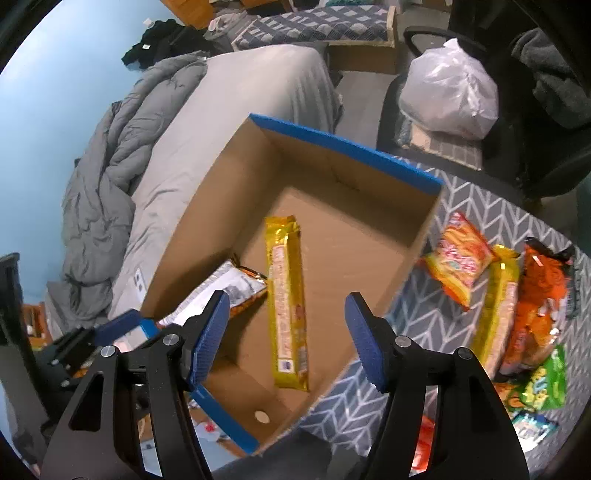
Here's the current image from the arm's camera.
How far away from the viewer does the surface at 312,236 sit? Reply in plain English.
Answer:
The surface at 312,236 is at a depth of 29.3 centimeters.
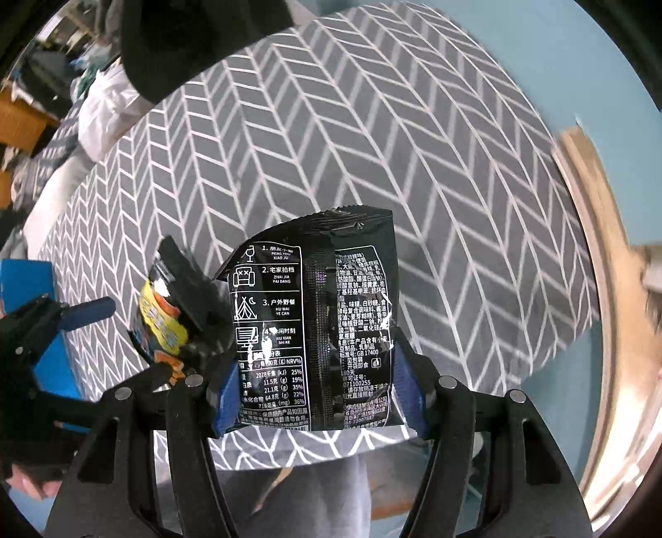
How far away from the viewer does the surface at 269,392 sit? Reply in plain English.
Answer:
The surface at 269,392 is at a depth of 9.0 centimeters.
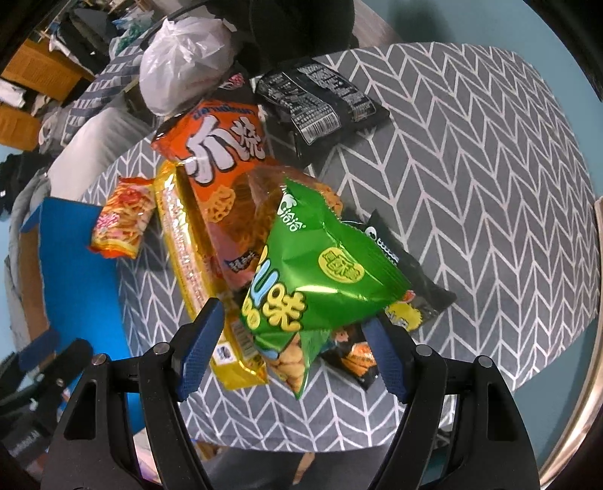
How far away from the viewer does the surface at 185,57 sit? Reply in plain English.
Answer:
The surface at 185,57 is at a depth of 34.2 centimeters.
